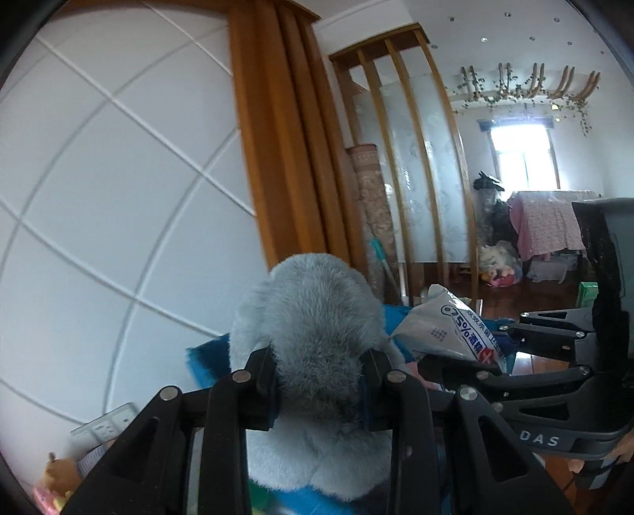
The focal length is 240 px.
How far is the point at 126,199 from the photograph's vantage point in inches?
19.12

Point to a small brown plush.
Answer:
(59, 475)

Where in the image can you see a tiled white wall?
(99, 178)

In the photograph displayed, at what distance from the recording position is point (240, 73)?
0.612 meters

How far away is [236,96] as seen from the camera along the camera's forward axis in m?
0.649

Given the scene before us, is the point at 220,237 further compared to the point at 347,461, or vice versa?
the point at 220,237

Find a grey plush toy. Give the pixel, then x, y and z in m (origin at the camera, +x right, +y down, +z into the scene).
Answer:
[313,317], at (-0.001, 0.022, 0.106)

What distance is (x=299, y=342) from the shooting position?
0.100m

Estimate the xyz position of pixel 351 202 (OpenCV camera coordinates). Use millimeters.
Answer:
(156, -283, 1024)

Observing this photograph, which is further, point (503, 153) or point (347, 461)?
point (503, 153)

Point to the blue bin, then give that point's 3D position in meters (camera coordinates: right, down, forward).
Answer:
[206, 357], at (-0.262, 0.214, 0.515)

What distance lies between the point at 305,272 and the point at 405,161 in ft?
4.782

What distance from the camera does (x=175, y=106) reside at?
55.3cm

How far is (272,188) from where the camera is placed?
2.423 feet

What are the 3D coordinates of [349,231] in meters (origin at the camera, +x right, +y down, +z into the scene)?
(0.144, -0.156, 1.018)

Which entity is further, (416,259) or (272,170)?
(416,259)

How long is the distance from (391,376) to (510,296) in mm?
3465

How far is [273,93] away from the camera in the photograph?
0.703m

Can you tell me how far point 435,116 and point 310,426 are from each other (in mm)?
1547

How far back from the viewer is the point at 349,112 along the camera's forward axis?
1357mm

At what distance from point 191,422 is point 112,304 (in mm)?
628
